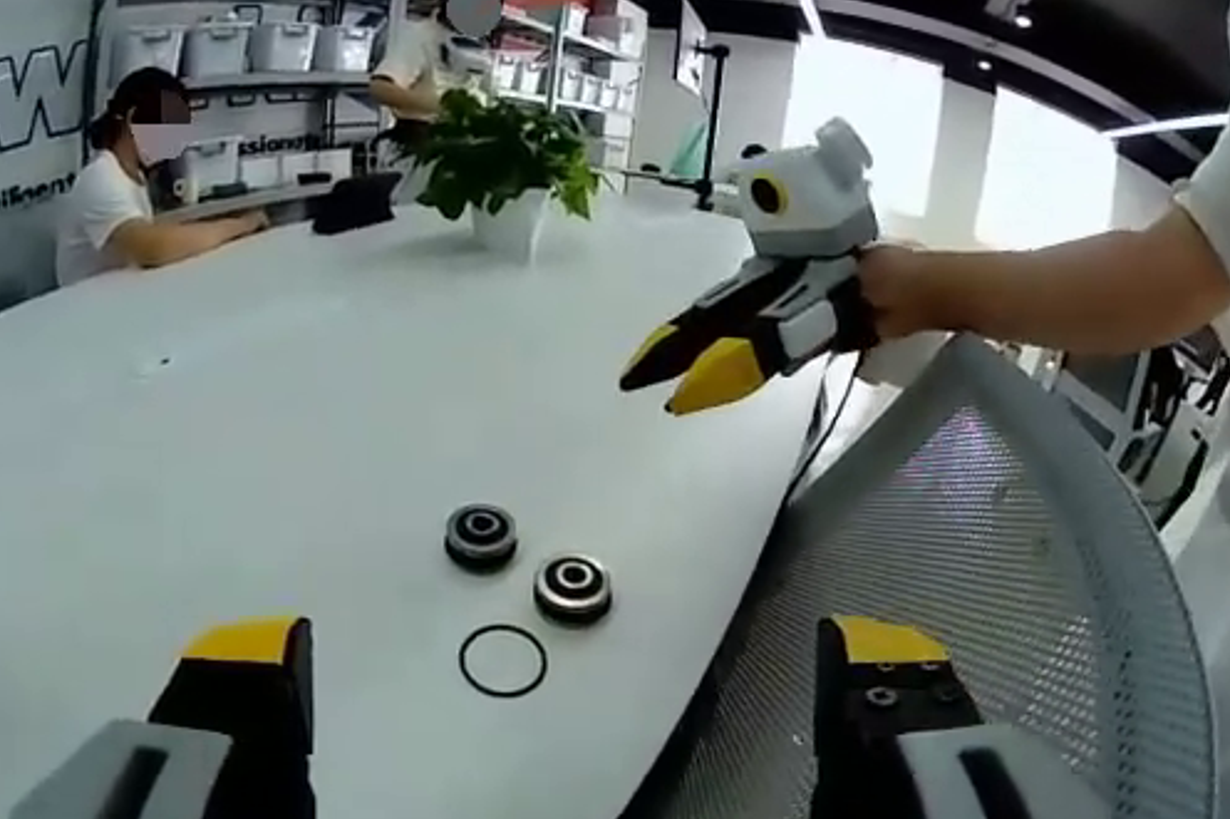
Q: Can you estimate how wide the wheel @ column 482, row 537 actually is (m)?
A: That'd be about 0.042 m.
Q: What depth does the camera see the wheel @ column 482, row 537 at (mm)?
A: About 287 mm.
